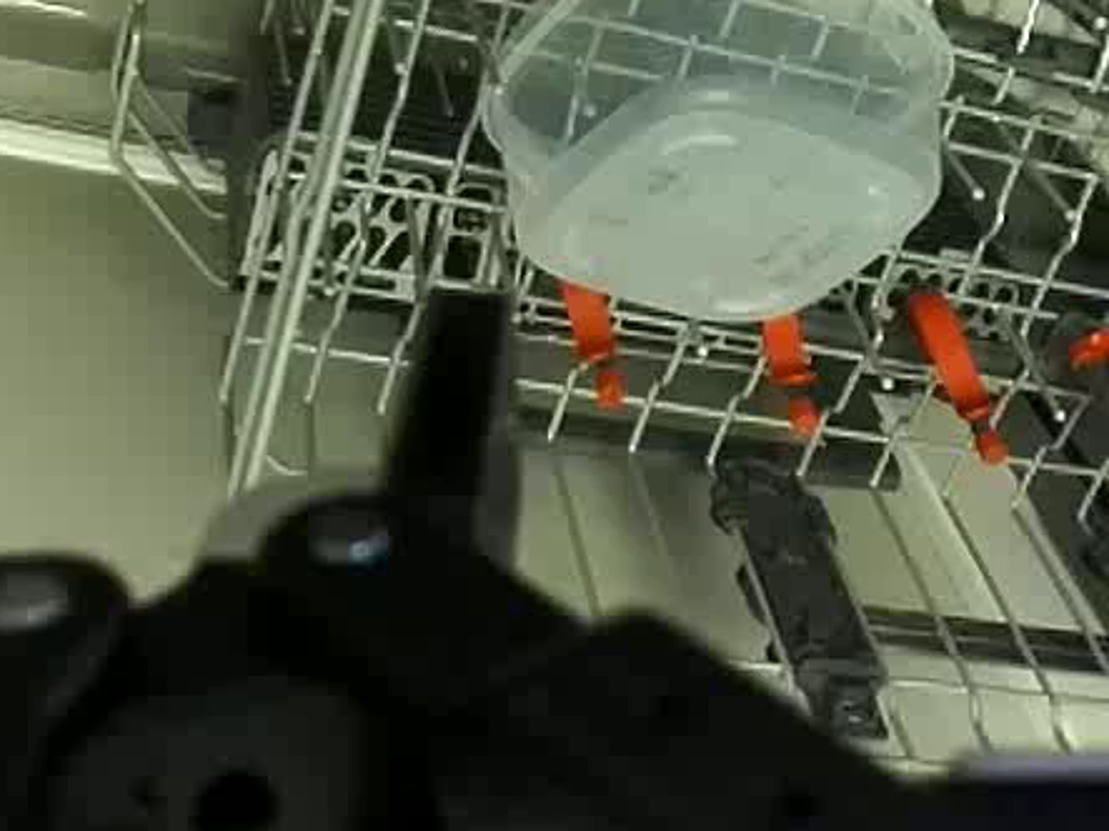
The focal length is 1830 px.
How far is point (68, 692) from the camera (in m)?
0.100
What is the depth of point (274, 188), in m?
0.721
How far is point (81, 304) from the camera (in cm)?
105.7
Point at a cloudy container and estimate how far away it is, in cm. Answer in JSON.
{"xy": [714, 121], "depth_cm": 62.5}
